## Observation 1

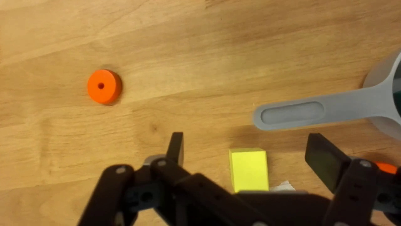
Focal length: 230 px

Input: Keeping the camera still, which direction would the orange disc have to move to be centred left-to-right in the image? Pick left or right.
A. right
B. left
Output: A
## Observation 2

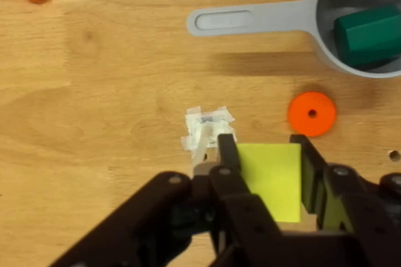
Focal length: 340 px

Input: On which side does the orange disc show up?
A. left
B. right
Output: B
